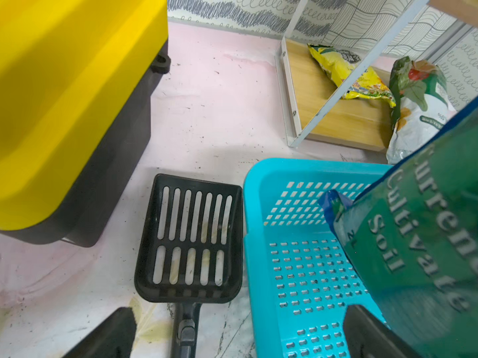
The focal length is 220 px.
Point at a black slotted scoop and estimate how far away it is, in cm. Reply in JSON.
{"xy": [189, 255], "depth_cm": 24.1}
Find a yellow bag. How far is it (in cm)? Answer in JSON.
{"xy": [337, 61], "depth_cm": 36.0}
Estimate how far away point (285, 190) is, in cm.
21.2
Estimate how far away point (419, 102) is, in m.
0.36
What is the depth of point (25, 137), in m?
0.09
